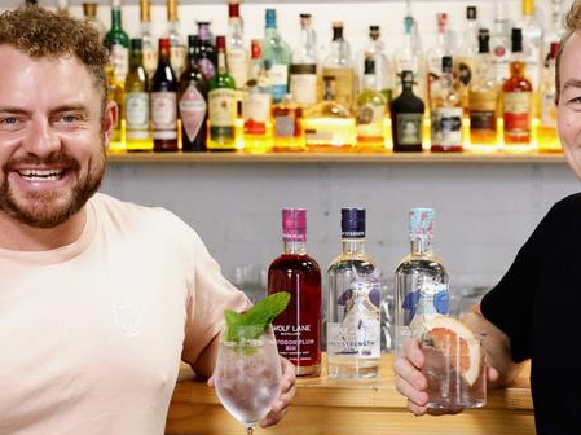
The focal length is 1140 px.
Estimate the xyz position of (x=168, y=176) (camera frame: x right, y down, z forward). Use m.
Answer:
(-0.39, -0.13, 3.73)

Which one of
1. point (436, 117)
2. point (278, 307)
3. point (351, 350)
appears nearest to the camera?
point (278, 307)

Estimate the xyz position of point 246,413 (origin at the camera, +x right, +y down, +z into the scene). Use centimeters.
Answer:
(-6, 26, 148)

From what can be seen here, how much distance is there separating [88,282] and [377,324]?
0.51 m

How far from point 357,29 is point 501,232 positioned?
78 cm

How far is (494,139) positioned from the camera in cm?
331

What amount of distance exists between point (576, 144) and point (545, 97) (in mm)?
1881

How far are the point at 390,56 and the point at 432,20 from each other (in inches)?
6.8

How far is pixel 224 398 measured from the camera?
1.48 m

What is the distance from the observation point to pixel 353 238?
180 cm

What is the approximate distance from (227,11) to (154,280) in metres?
2.19

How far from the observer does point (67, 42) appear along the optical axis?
1.52 m

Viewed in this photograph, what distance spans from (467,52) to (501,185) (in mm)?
433

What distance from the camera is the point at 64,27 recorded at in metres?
1.52

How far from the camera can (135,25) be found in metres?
3.68

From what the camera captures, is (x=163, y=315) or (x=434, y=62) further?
(x=434, y=62)

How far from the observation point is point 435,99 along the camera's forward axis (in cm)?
334

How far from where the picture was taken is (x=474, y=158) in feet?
10.7

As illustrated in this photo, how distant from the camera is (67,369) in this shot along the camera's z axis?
144 centimetres

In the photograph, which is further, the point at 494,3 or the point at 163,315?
the point at 494,3

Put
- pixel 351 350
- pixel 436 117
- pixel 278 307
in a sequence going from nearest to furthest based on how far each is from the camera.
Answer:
pixel 278 307
pixel 351 350
pixel 436 117

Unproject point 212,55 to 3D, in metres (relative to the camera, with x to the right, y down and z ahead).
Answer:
(-0.23, -0.49, 3.45)
